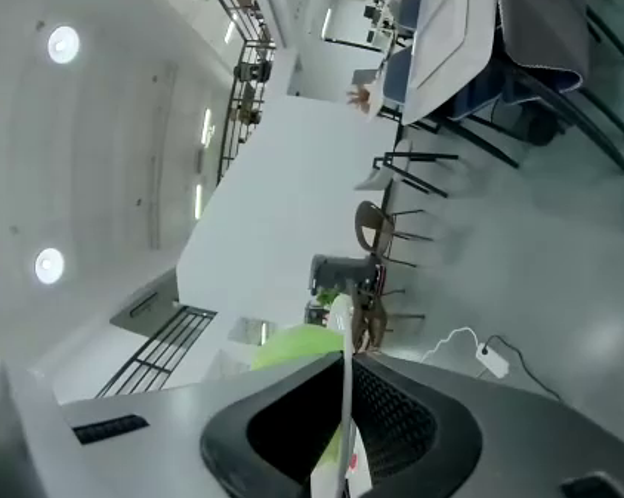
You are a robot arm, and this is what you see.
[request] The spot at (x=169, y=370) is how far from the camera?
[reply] 9.7 ft
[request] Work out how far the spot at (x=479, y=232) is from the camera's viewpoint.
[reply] 3.9 ft
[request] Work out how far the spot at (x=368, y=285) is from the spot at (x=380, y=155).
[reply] 6.5 ft
